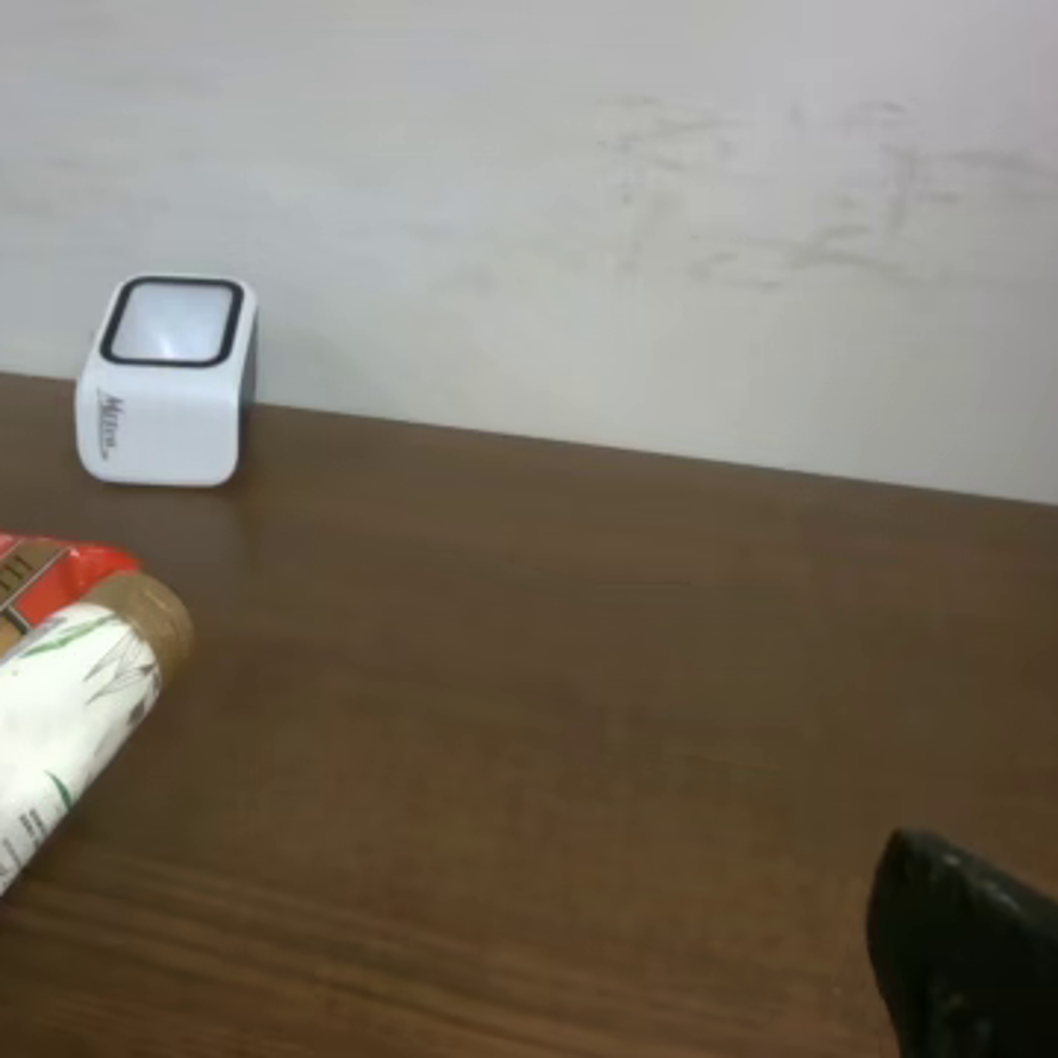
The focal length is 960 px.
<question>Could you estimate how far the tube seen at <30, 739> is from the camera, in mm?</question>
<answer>301 mm</answer>
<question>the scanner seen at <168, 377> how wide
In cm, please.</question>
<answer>9.5 cm</answer>
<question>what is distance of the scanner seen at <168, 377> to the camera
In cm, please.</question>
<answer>52.2 cm</answer>
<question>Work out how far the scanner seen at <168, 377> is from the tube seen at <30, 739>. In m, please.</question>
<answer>0.267 m</answer>
